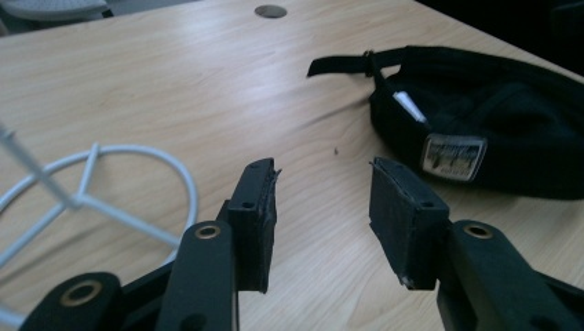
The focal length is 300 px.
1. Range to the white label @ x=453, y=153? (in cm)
Approximately 18.3 centimetres
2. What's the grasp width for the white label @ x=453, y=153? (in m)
Approximately 0.036 metres
